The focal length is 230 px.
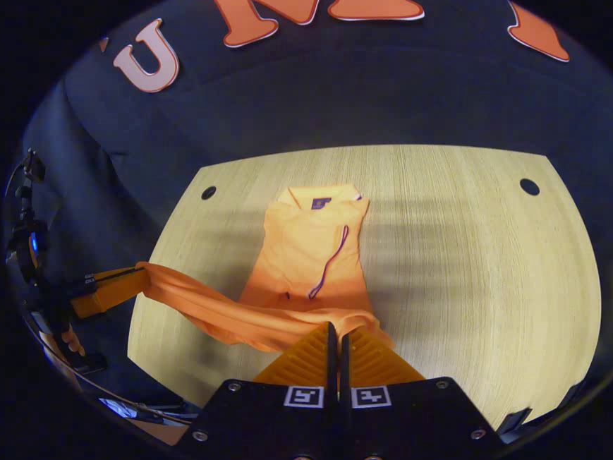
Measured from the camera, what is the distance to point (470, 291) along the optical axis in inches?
10.36

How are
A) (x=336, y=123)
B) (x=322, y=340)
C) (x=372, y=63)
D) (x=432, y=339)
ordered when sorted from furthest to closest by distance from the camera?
(x=336, y=123), (x=372, y=63), (x=432, y=339), (x=322, y=340)

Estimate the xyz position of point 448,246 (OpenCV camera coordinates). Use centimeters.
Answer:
(23.3, 3.1, 32.1)

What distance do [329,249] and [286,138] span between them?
367 millimetres

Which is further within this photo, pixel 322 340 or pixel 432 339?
pixel 432 339

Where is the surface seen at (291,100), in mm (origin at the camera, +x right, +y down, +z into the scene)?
(-41, -318, 418)

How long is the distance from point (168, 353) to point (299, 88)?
68.8 cm

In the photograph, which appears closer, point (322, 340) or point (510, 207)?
point (322, 340)

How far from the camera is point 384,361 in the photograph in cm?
9.0

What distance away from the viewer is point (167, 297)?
0.17 meters

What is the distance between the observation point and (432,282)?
0.969ft

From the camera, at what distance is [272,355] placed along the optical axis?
29.8 centimetres

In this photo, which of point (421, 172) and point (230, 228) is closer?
point (421, 172)

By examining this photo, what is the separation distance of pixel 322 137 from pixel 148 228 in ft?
2.50

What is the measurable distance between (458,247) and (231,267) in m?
0.42

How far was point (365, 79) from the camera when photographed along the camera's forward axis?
326 mm

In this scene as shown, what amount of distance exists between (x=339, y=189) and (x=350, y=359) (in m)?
0.41

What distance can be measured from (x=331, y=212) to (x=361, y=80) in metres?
0.30

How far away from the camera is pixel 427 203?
38.3 cm

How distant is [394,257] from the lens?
0.34 meters

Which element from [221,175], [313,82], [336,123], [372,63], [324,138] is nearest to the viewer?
[372,63]

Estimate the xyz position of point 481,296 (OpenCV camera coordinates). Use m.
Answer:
(0.259, 0.116, 0.251)

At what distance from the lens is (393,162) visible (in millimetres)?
474
